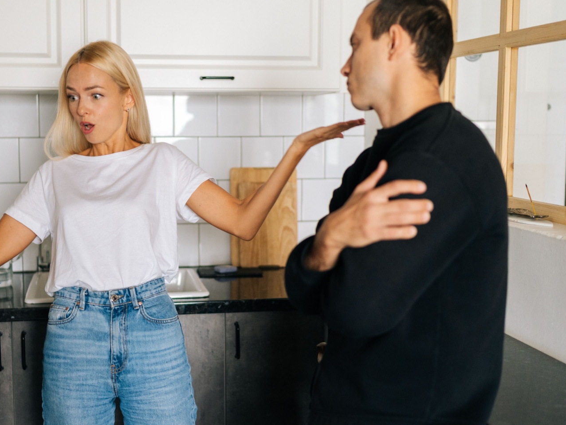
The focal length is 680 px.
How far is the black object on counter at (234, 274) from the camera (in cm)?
260.0
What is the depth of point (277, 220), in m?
2.686
